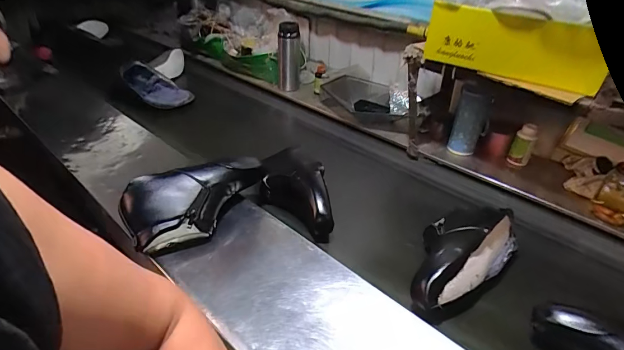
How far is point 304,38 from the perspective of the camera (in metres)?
1.399

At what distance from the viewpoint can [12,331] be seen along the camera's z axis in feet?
0.541

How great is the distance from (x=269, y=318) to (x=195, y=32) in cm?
117.7

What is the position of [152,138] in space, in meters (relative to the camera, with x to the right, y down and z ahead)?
(-0.422, -0.095, 0.964)

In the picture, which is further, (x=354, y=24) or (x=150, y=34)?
(x=150, y=34)

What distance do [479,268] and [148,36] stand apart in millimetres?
1705

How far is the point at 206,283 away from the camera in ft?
2.004

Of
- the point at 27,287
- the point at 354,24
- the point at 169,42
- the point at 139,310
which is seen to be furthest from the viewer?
the point at 169,42

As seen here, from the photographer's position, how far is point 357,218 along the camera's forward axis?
0.829 meters

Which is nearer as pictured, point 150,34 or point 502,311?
point 502,311

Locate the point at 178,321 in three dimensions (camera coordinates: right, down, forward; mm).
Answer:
(-113, 125, 310)

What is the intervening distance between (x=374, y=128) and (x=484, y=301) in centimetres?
62.0

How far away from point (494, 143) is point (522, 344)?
571mm

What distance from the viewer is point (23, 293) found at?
0.574 feet

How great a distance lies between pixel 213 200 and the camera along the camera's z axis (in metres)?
0.695

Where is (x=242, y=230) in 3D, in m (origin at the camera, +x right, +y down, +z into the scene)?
(-0.135, 0.108, 0.706)

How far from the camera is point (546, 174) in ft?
3.241

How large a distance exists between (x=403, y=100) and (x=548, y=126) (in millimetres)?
414

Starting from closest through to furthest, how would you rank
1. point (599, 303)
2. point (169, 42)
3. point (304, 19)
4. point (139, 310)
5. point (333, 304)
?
point (139, 310) < point (333, 304) < point (599, 303) < point (304, 19) < point (169, 42)

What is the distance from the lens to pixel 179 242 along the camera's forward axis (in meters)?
0.654

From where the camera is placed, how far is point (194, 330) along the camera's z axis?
31.8cm

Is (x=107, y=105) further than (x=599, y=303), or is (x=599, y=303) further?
(x=107, y=105)

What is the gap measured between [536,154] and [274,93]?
86.0cm
